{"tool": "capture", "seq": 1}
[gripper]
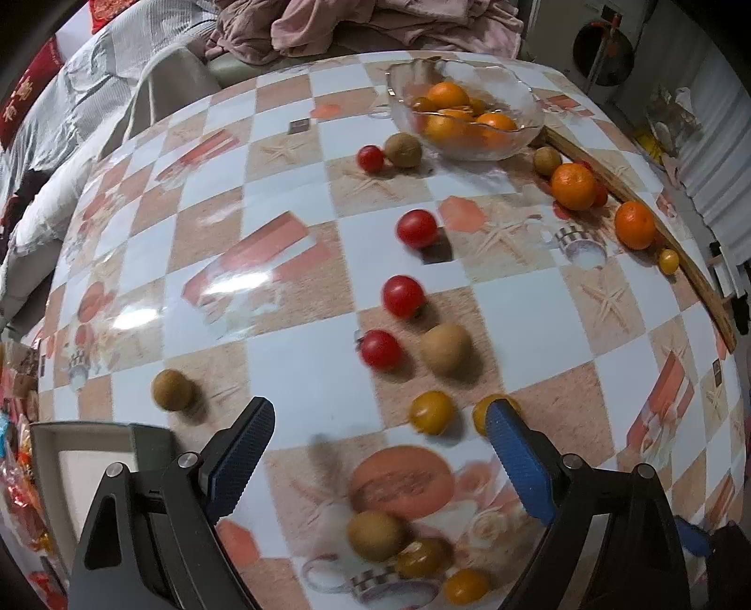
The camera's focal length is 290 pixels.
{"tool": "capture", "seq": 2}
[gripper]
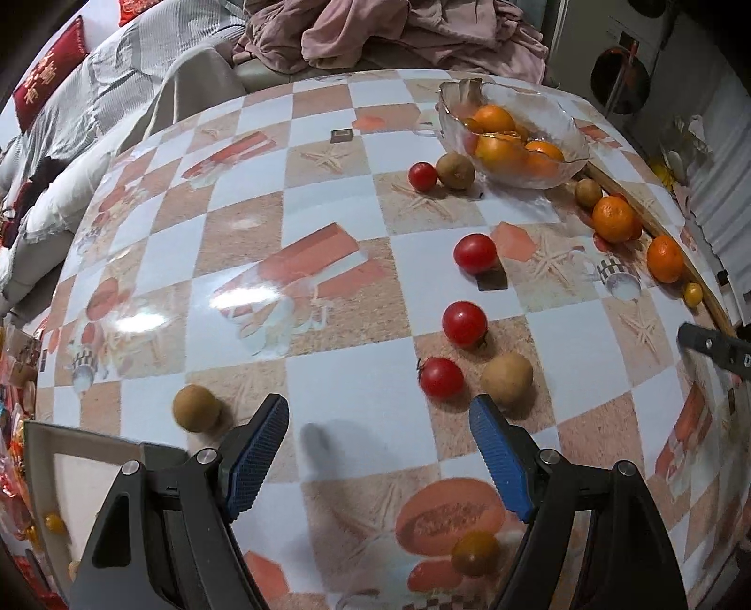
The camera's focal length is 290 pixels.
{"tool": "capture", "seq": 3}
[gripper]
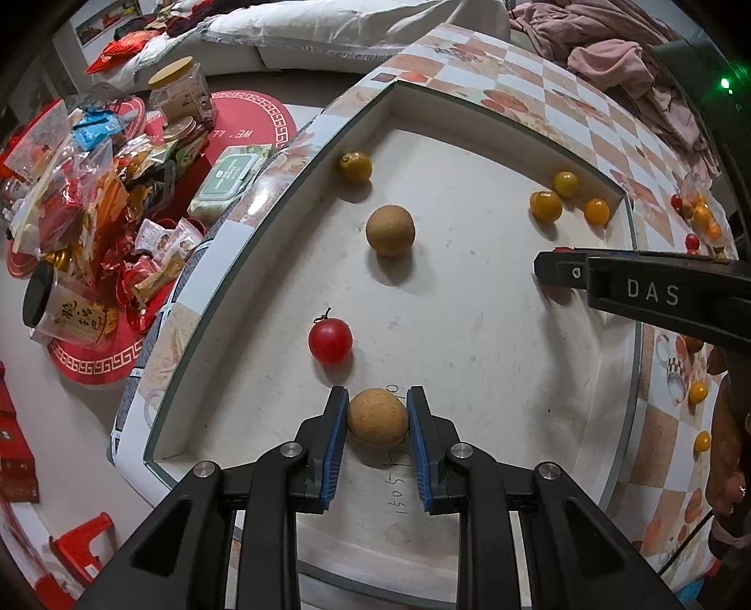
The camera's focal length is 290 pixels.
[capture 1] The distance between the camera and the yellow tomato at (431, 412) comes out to 0.121 metres.
